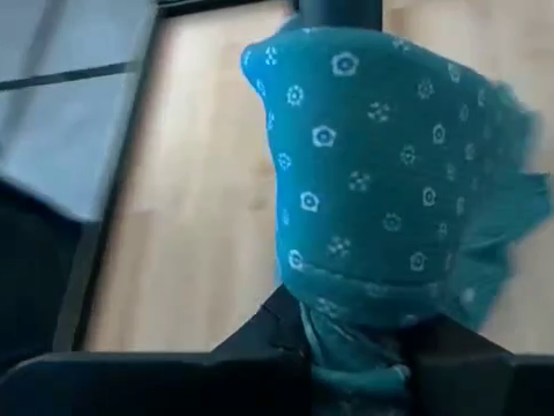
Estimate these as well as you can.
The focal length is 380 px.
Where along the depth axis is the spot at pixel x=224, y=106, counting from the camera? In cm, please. Somewhere near 56.6 centimetres.
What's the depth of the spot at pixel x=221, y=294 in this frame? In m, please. Close to 0.454 metres.
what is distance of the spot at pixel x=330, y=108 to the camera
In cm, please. Looks like 6.6 centimetres.
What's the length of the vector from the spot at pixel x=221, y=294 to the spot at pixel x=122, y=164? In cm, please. Approximately 25.4 centimetres.
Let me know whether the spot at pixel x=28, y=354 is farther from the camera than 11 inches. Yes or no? yes
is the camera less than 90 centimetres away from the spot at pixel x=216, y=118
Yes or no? yes
